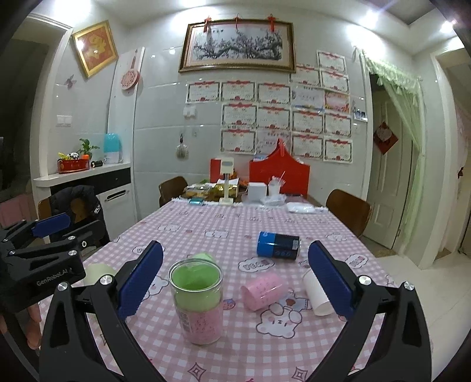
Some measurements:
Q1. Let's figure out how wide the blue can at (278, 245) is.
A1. 6.5 centimeters.

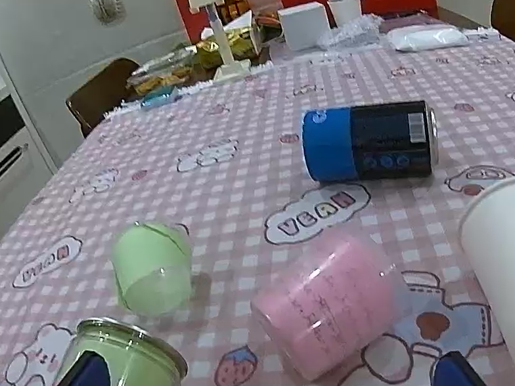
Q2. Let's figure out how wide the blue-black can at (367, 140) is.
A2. 6.4 centimeters.

